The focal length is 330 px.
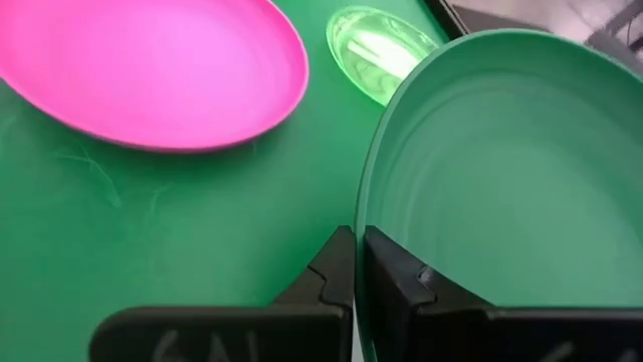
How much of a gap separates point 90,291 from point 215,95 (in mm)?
147

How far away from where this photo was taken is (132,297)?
16.0 centimetres

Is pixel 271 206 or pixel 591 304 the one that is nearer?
pixel 591 304

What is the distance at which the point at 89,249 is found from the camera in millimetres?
163

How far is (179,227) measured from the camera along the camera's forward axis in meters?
0.185

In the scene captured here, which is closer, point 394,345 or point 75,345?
point 394,345

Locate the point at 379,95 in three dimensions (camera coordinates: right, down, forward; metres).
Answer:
(0.054, -0.084, 0.313)

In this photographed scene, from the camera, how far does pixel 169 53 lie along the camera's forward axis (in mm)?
242

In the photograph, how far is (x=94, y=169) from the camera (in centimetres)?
18.4

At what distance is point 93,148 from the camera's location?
0.190 m

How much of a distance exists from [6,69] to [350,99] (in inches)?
9.12

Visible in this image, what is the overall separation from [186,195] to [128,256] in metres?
0.046

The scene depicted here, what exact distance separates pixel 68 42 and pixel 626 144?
345 mm

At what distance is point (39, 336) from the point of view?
0.140m

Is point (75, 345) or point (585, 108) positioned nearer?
point (75, 345)

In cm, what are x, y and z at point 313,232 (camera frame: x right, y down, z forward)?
(-0.6, 3.3, 21.6)

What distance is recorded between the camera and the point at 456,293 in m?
0.063

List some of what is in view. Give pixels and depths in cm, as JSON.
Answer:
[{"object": "magenta plate", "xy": [151, 69], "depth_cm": 22.9}]
